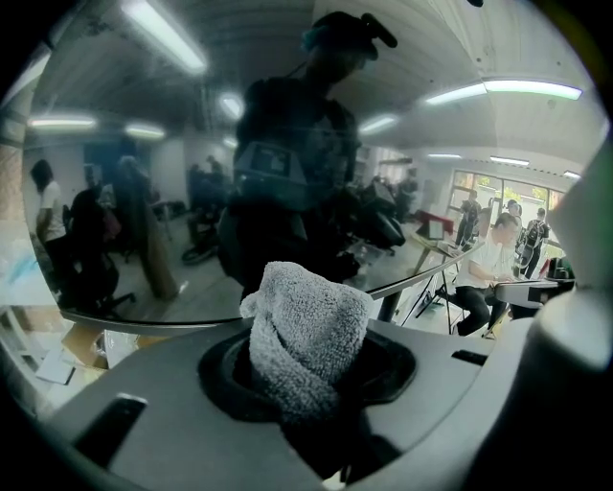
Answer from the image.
What's the z-distance of the spot at pixel (418, 277) from the camera?
=> 19.1 centimeters
What's the z-distance of the spot at pixel (296, 318) from the camera?
=> 6.8 centimeters
What's the z-distance of the spot at pixel (304, 323) from the camera?
=> 6.7 centimeters
What's the z-distance of the spot at pixel (426, 270) from the camera?
=> 19.9 centimeters
What's the z-distance of the spot at pixel (412, 319) from the camera?
=> 120.1 centimeters
What's the z-distance of the spot at pixel (406, 283) from the camera?
=> 18.3 centimeters
Does the spot at pixel (384, 317) fall at a range of less than 61 centimeters from the camera? Reply YES or NO.
=> YES
